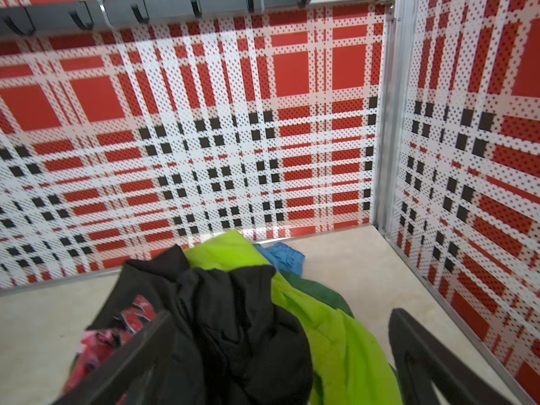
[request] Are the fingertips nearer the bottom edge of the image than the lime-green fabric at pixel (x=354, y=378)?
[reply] no
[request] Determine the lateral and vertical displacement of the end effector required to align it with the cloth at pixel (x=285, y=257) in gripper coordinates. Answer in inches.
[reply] 0.3 in to the right; 9.6 in down
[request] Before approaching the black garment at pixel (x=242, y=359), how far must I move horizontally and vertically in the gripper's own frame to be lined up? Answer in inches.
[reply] 1.3 in to the left; 4.8 in down
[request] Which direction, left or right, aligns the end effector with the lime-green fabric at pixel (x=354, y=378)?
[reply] right
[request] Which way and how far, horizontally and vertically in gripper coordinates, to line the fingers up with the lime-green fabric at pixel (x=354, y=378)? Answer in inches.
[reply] 3.0 in to the right; 7.3 in down
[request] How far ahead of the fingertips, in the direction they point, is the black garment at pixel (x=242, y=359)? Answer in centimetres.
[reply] 5.6 cm
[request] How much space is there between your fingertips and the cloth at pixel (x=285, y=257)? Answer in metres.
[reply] 0.399 m
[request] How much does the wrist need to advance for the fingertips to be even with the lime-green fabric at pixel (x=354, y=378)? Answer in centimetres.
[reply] 7.3 cm
